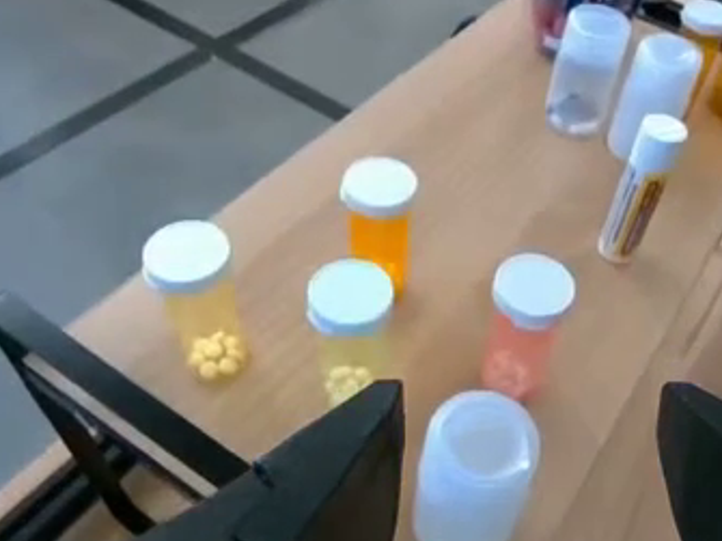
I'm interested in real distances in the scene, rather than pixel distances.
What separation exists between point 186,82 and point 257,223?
1.916 meters

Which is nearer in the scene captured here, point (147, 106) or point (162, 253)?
point (162, 253)

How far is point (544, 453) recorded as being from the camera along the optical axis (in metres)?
0.246

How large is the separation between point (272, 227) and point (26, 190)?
1.672 metres

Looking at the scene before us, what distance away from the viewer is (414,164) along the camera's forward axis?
351mm

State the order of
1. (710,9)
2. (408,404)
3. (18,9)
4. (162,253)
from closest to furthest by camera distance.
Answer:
(162,253) < (408,404) < (710,9) < (18,9)

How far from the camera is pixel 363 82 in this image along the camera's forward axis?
212.9 cm

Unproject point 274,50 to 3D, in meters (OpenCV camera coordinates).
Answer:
(-0.252, -0.672, 2.234)

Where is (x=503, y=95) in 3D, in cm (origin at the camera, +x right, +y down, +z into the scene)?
(8.1, -9.8, 38.9)

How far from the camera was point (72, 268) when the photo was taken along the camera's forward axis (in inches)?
64.78

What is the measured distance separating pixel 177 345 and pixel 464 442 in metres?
0.136

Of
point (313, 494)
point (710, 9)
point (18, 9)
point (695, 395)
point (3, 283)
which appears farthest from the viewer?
point (18, 9)

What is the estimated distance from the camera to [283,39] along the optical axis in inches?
89.80

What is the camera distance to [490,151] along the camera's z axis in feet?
1.169

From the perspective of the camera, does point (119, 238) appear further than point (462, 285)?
Yes

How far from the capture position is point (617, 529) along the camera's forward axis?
1.213 ft

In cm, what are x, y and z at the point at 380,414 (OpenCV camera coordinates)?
(0.3, 1.9, 9.1)

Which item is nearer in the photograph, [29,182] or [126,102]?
[29,182]

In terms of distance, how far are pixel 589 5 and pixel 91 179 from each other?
1681mm

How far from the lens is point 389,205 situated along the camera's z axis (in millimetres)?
248

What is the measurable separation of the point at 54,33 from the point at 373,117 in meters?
2.187

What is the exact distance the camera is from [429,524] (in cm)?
20.7

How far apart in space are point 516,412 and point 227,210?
0.614ft
